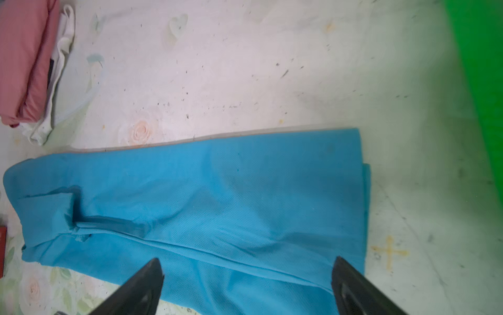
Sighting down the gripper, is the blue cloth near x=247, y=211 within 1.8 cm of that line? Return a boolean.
false
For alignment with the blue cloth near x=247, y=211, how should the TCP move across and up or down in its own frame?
Left 0.1 cm; down 3.3 cm.
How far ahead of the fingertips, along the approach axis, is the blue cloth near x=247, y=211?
About 7.8 cm.
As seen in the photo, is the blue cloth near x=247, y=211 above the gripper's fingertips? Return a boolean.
True.
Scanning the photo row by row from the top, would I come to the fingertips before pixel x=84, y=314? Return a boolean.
True.
